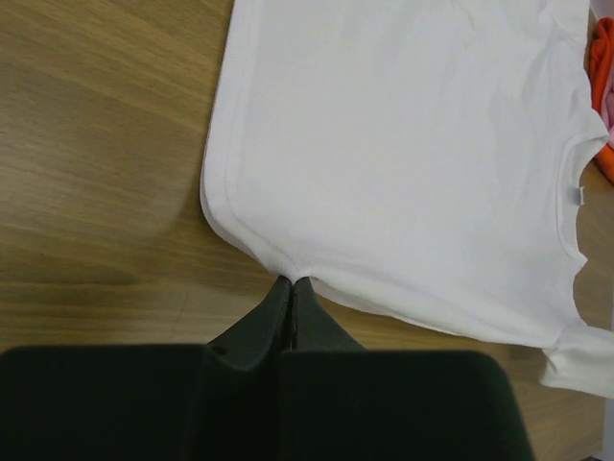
the point at 28,44 depth estimate: 152 mm.
the point at 316,152 depth from viewpoint: 245 mm.
lens-to-point at 146,420 distance: 30 mm.
the point at 321,379 or the point at 191,33 in front: The point at 321,379.
the point at 560,78 z-depth: 515 mm.
